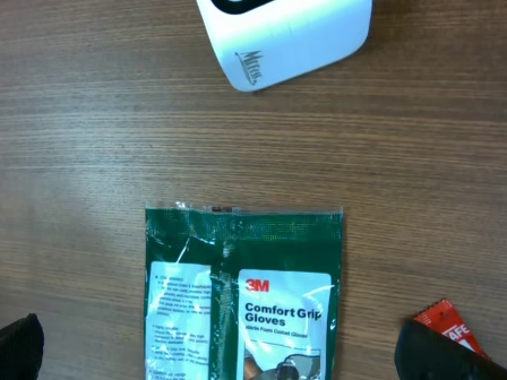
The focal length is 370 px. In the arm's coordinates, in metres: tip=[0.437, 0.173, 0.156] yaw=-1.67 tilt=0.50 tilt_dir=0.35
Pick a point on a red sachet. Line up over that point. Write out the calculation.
Red sachet: at (440, 317)
Where the gripper would land: (273, 260)
Offset right in the image ≈ 0.103 m
Offset up in the image ≈ -0.032 m
Image right, in the arm's axes = (cos(yaw), sin(yaw)) = (cos(-1.67), sin(-1.67)) = (-0.099, -0.995)
Image up, in the arm's axes = (-sin(yaw), cos(yaw)) = (0.995, -0.099)
Move = offset right × image right + offset up × image up = 0.103 × (-0.099, -0.995) + (-0.032) × (0.995, -0.099) = (-0.042, -0.099) m
Goal = tip + move = (0.437, 0.173) + (-0.042, -0.099) = (0.395, 0.074) m
Length of the move = √((-0.042)² + (-0.099)²) = 0.108 m
Lined up before moving (within 0.02 m)? 0.108 ≥ 0.02, so no
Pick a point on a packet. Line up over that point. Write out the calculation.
Packet: at (243, 267)
Where the gripper would land: (273, 260)
Offset right in the image ≈ -0.021 m
Offset up in the image ≈ -0.005 m
Image right, in the arm's axes = (cos(yaw), sin(yaw)) = (cos(-1.67), sin(-1.67)) = (-0.099, -0.995)
Image up, in the arm's axes = (-sin(yaw), cos(yaw)) = (0.995, -0.099)
Move = offset right × image right + offset up × image up = -0.021 × (-0.099, -0.995) + (-0.005) × (0.995, -0.099) = (-0.003, 0.021) m
Goal = tip + move = (0.437, 0.173) + (-0.003, 0.021) = (0.434, 0.194) m
Length of the move = √((-0.003)² + 0.021²) = 0.021 m
Lined up before moving (within 0.02 m)? 0.021 ≥ 0.02, so no
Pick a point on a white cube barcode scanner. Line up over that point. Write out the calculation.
White cube barcode scanner: at (276, 37)
Where the gripper would land: (273, 260)
Offset right in the image ≈ 0.004 m
Offset up in the image ≈ 0.127 m
Image right, in the arm's axes = (cos(yaw), sin(yaw)) = (cos(-1.67), sin(-1.67)) = (-0.099, -0.995)
Image up, in the arm's axes = (-sin(yaw), cos(yaw)) = (0.995, -0.099)
Move = offset right × image right + offset up × image up = 0.004 × (-0.099, -0.995) + 0.127 × (0.995, -0.099) = (0.126, -0.017) m
Goal = tip + move = (0.437, 0.173) + (0.126, -0.017) = (0.563, 0.156) m
Length of the move = √(0.126² + (-0.017)²) = 0.127 m
Lined up before moving (within 0.02 m)? 0.127 ≥ 0.02, so no
